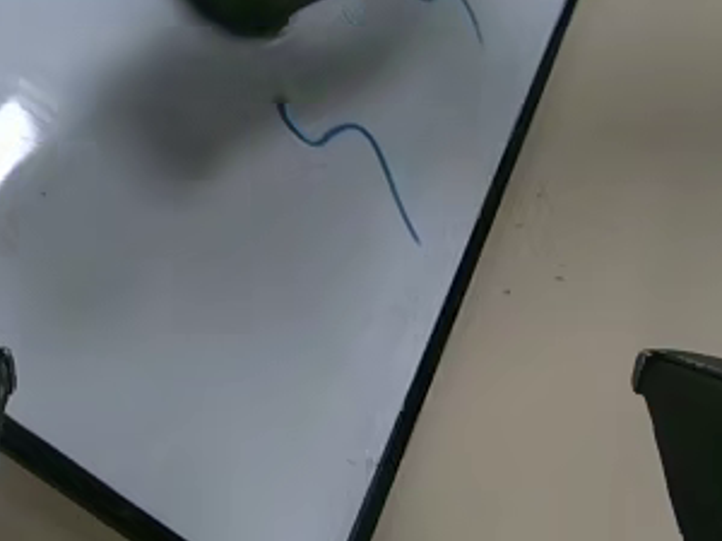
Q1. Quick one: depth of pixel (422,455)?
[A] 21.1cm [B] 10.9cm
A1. [A] 21.1cm

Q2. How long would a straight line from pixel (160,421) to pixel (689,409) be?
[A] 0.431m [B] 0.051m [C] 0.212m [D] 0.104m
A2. [D] 0.104m

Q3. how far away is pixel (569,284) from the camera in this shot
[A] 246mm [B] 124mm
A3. [A] 246mm

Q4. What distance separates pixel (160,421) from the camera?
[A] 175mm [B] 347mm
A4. [A] 175mm

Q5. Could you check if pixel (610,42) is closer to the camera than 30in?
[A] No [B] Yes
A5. [B] Yes

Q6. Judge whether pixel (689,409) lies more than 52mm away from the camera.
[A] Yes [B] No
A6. [A] Yes

